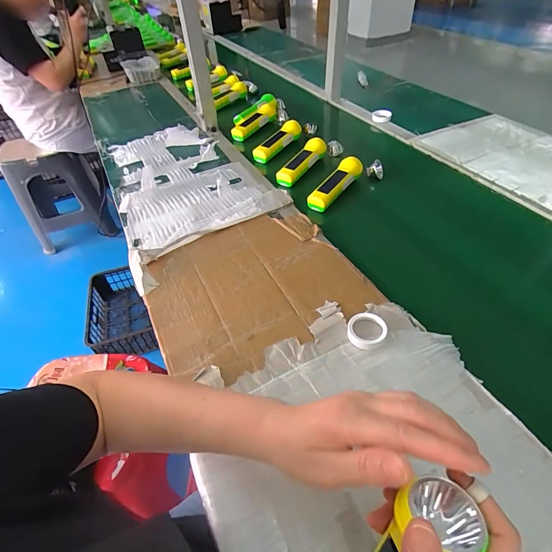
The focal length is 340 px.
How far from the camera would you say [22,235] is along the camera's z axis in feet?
4.846

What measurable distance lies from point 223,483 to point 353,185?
0.609 metres

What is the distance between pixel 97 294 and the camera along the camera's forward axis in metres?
1.309

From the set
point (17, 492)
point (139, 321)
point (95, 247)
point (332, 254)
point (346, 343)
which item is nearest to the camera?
point (17, 492)

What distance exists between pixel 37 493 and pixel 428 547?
23.6 cm

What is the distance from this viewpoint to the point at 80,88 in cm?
102.2

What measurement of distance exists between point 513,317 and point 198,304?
2.126ft

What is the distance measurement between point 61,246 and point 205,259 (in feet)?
4.091

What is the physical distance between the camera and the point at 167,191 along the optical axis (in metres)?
0.747

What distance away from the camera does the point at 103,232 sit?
156.7 centimetres

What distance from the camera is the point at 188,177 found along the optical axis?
0.766 meters

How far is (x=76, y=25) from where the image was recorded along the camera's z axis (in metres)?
0.874

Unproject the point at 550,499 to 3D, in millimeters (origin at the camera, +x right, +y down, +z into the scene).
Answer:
(267, 218, 329)

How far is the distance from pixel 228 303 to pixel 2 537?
0.369 meters

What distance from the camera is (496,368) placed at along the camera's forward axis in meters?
0.736

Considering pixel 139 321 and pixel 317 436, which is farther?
pixel 139 321

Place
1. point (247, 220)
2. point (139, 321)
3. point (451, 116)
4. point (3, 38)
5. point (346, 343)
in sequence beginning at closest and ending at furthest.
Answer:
point (346, 343) → point (247, 220) → point (3, 38) → point (451, 116) → point (139, 321)

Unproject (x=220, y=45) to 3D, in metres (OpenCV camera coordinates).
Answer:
(-0.224, -0.934, 1.372)

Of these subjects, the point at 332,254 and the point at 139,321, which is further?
the point at 139,321

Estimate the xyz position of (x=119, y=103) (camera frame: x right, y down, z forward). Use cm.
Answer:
(-46.3, -51.1, 100.3)

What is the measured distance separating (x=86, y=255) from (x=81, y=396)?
4.816ft

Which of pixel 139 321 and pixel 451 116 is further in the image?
pixel 139 321

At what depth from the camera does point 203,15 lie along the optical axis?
1.257m
